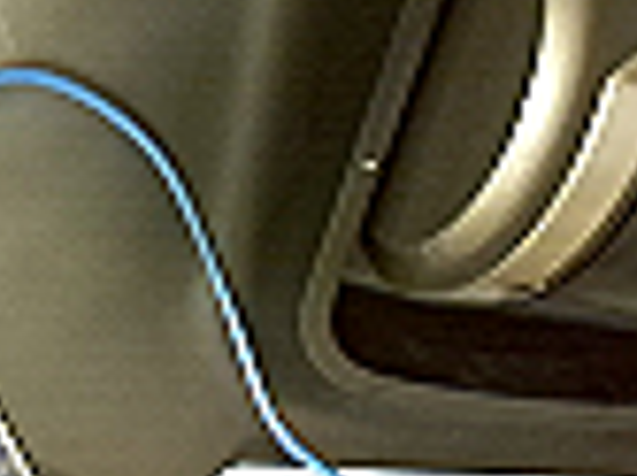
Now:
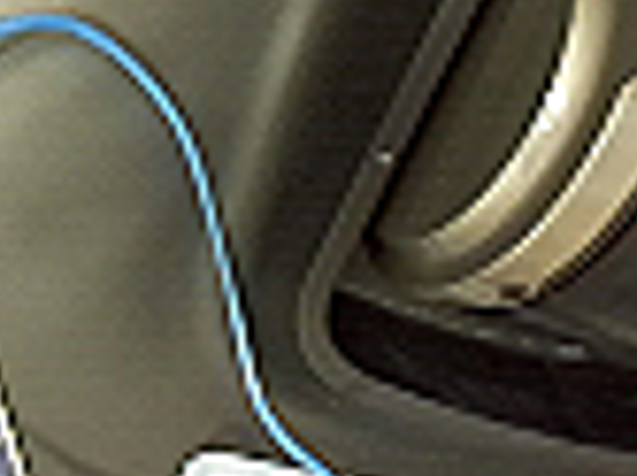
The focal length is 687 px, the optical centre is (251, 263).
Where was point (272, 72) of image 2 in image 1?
[242, 86]
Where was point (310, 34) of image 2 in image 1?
[276, 41]
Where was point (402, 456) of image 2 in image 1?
[426, 440]
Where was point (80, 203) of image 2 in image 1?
[66, 248]
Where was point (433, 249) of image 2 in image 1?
[434, 256]
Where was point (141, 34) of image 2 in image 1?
[102, 69]
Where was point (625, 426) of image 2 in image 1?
out of view
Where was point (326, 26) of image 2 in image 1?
[290, 31]
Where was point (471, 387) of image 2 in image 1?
[487, 364]
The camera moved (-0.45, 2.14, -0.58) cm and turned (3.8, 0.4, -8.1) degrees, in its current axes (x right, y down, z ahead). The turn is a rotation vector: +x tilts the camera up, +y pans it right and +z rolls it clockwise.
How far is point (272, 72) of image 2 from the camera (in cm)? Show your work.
Match in image 1: (242, 86)
Lens distortion: small
Corrected for the turn = (242, 86) rotated by (-3.8, -0.4, 8.1) degrees = (259, 134)
Parallax in y = 134 - 72 = 62 px
Pixels from centre = 134 - 263 = -129 px
Depth = (focal length * move down - pixels from centre * move ahead) / parallax = (687 * 2.14 - (-129) * (-0.58)) / 62 = (1470.18 - 74.82) / 62 = 1395.36 / 62 = 22.5 cm
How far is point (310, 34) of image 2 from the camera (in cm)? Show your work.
Match in image 1: (276, 41)
Lens distortion: small
Corrected for the turn = (276, 41) rotated by (-3.8, -0.4, 8.1) degrees = (298, 96)
Parallax in y = 96 - 34 = 62 px
Pixels from centre = 96 - 263 = -167 px
Depth = (focal length * move down - pixels from centre * move ahead) / parallax = (687 * 2.14 - (-167) * (-0.58)) / 62 = (1470.18 - 96.86) / 62 = 1373.32 / 62 = 22.2 cm
